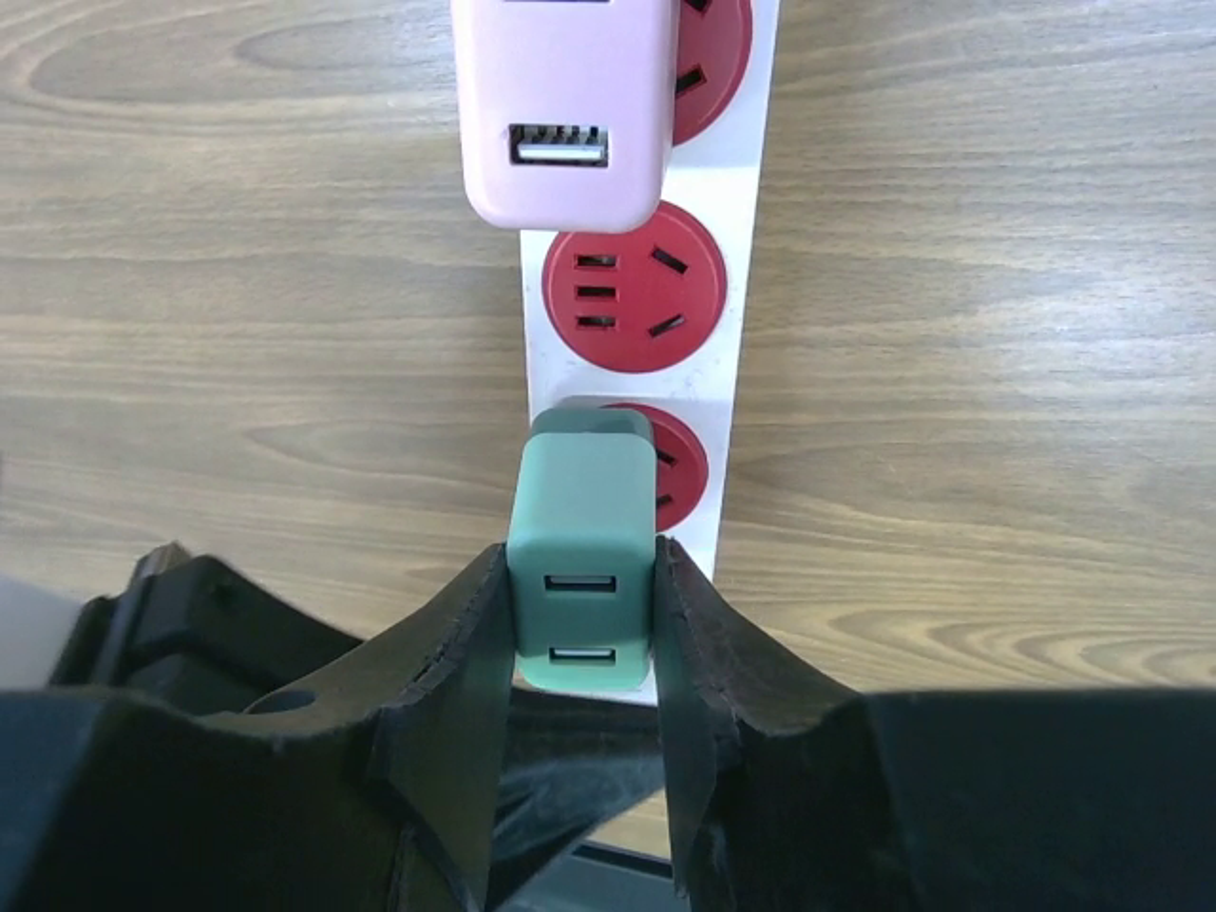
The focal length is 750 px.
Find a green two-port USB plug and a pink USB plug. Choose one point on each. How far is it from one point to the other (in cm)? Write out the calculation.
Green two-port USB plug: pixel (582, 551), depth ≈ 12.6 cm
Pink USB plug: pixel (565, 95), depth ≈ 8.5 cm
Gap across the image ≈ 5.7 cm
Depth gap = 12.6 - 8.5 = 4.1 cm
Straight-line distance = sqrt(gap across the image^2 + depth gap^2) = sqrt(5.7^2 + 4.1^2) = 7.0 cm
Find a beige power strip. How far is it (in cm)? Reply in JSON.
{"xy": [711, 396], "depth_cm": 15.6}
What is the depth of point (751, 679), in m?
0.081
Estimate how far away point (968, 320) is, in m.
0.219
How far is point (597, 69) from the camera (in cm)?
8.3
